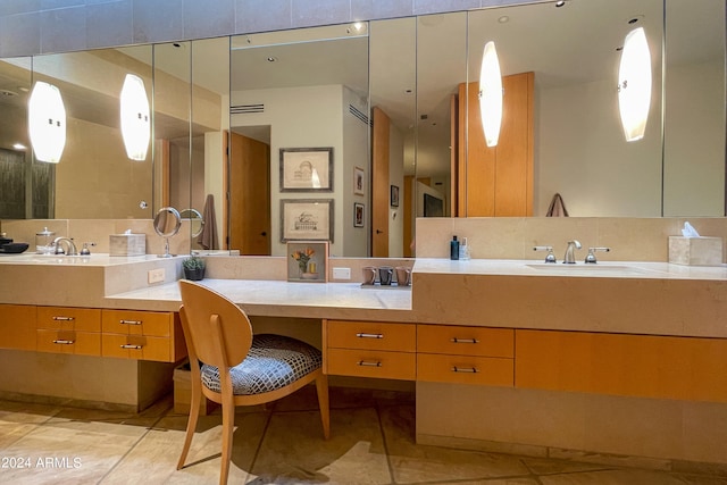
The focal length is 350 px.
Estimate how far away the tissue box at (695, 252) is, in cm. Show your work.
Edges: (668, 250), (723, 251)
Actual size ≈ 25.5 cm
Size in the image = √((723 - 668)² + (251 - 250)²) = 55 px
Depth = focal length · actual size / size in the image = 350 · 25.5 / 55 = 162.3 cm
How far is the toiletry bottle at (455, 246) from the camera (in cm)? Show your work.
Edges: (454, 235), (454, 260)
Actual size ≈ 13.6 cm
Size in the image = 260 - 235 = 25 px
Depth = focal length · actual size / size in the image = 350 · 13.6 / 25 = 190.4 cm
